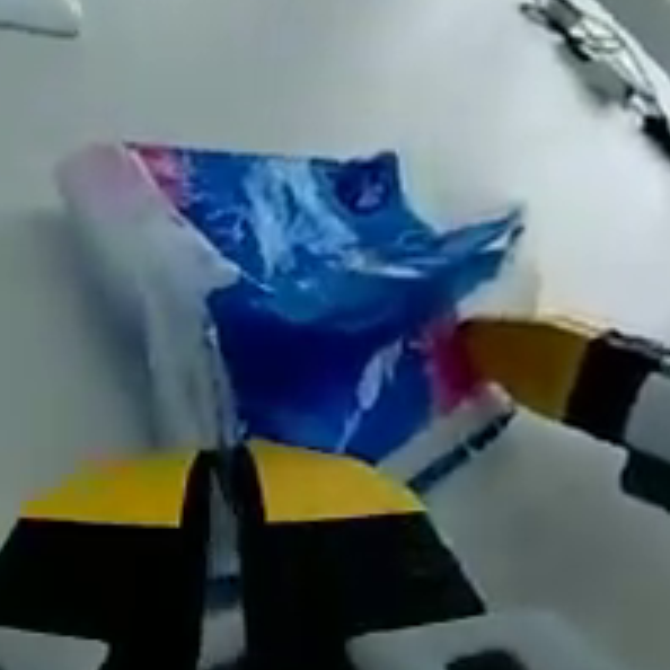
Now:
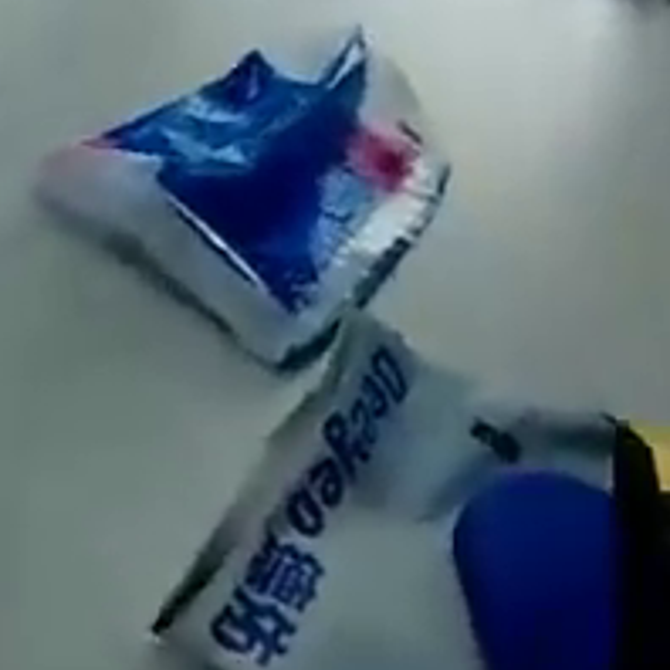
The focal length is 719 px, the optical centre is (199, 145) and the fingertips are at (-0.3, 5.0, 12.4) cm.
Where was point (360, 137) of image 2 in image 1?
[445, 321]
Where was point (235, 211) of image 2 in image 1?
[265, 358]
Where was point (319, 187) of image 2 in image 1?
[368, 364]
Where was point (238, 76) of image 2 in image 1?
[358, 171]
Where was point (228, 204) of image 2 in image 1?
[263, 347]
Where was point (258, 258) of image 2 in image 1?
[254, 422]
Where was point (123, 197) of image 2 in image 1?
[158, 271]
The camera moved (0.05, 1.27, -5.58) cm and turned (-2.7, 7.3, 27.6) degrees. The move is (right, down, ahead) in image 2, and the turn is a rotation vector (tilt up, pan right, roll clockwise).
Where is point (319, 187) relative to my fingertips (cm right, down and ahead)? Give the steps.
Match in image 1: (368, 364)
Lens distortion: significant, but it mostly cancels in the depth
With the camera's turn undone = (368, 364) rotated by (2.7, -7.3, -27.6) degrees = (346, 245)
Parallax in y = 245 - 187 = 58 px
Pixels from centre = 245 - 145 = 100 px
Depth = (focal length * move down - pixels from centre * move ahead) / parallax = (719 * 1.27 - 100 * (-5.58)) / 58 = (913.13 - (-558)) / 58 = 1471.13 / 58 = 25.4 cm
Right of the camera = (x - centre x) * depth / focal length = (319 - 199) * 25.4 / 719 = 4.2 cm
Down from the camera = (y - centre y) * depth / focal length = (187 - 145) * 25.4 / 719 = 1.5 cm
From the fingertips = (right, down, depth) - fingertips = (4.2, 1.5, 25.4) - (-0.3, 5.0, 12.4) = (4.5, -3.5, 13.0) cm
Would the fingertips close on that exact spot? no
